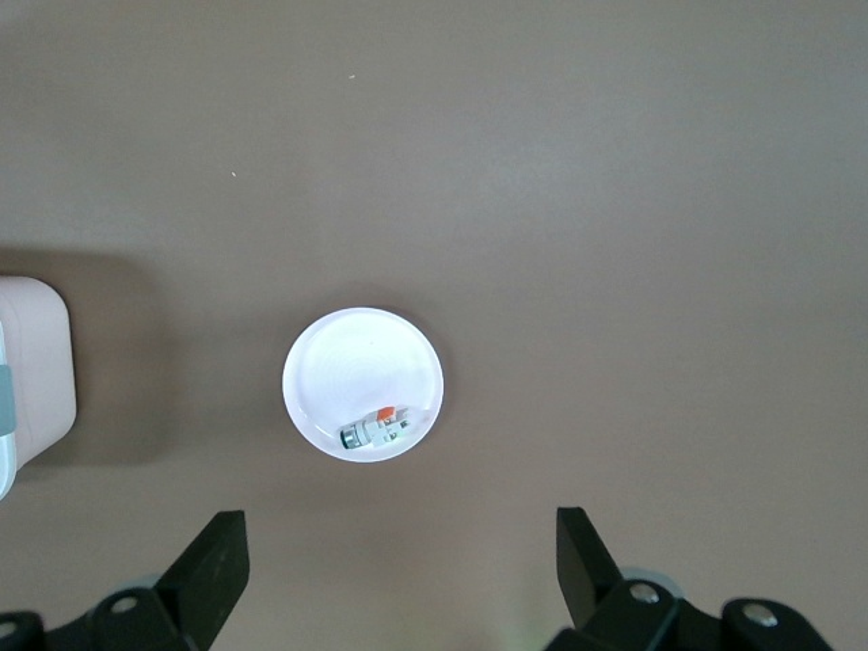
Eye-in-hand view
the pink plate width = 18.6 centimeters
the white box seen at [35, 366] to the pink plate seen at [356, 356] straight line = 32.4 centimeters
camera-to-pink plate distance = 61.2 centimeters
